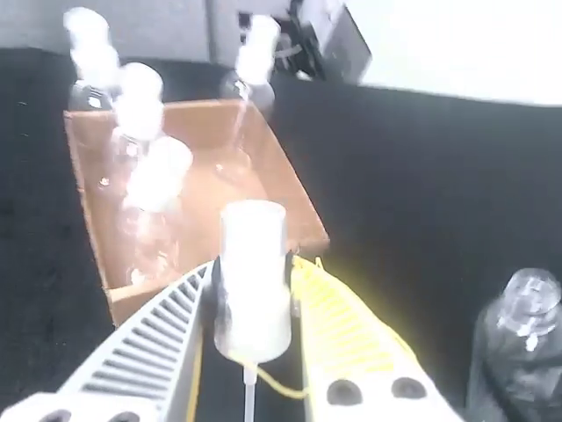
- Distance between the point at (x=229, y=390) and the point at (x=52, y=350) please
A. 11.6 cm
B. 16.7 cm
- A.
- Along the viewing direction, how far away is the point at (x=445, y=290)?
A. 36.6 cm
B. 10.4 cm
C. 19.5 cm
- A.
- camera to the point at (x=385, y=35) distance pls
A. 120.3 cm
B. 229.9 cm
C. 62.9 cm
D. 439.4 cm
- A.
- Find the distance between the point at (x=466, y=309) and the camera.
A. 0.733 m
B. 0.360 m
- B.
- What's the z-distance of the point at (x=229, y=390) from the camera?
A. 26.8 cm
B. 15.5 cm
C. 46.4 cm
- A.
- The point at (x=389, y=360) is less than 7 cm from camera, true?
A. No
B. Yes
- A.
